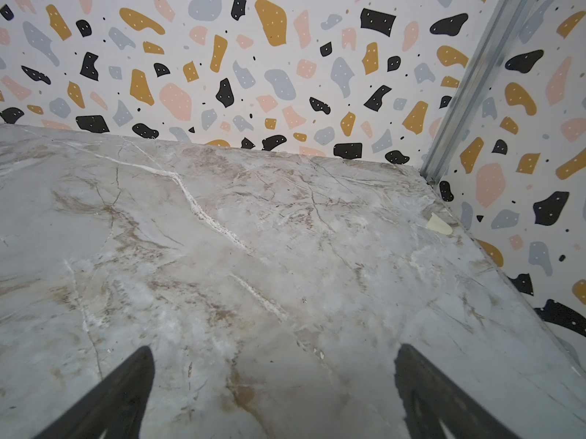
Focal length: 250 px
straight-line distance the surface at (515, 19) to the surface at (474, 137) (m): 0.148
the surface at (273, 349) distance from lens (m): 0.191
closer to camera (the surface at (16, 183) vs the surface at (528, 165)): surface at (16, 183)
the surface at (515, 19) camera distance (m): 0.364
